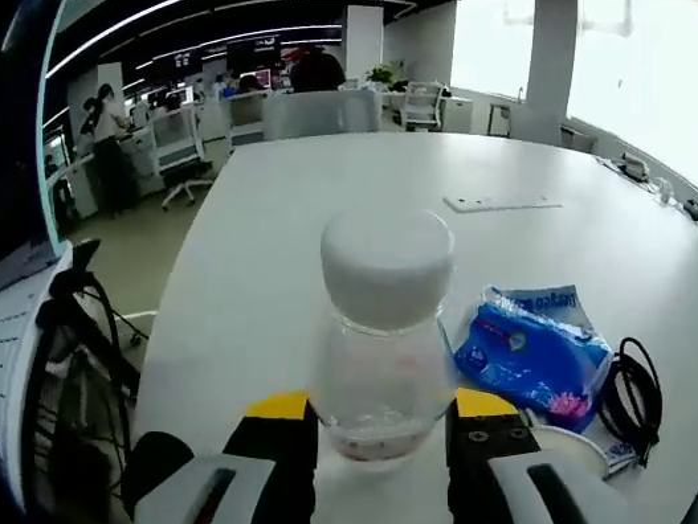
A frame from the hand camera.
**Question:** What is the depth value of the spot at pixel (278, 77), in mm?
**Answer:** 2742 mm

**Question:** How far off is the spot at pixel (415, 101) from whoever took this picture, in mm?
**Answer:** 2835 mm

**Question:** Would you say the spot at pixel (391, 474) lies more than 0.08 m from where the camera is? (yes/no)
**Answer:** Yes

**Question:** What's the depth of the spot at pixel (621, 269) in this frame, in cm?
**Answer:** 29.9 cm

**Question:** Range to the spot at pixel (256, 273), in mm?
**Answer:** 321 mm

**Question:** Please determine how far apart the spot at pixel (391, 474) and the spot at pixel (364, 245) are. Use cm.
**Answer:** 17.1 cm

